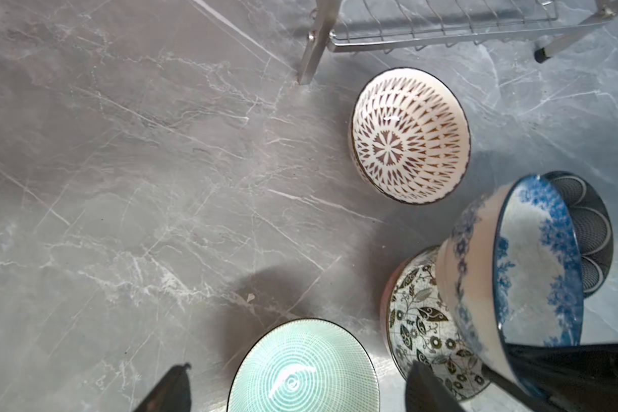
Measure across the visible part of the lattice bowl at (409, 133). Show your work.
True span ≈ 10.9 cm
Opposite edges: (349, 136), (470, 136)
Span in the image = 470 − 349 = 121 px
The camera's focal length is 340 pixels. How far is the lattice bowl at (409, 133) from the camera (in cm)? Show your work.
Depth = focal length × true span ÷ span in the image = 340 × 10.9 ÷ 121 = 30.6 cm
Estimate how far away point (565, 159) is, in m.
0.401
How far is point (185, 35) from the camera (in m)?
0.316
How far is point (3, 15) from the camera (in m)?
0.281
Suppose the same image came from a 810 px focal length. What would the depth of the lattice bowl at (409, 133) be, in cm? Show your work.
Depth = focal length × true span ÷ span in the image = 810 × 10.9 ÷ 121 = 73.0 cm
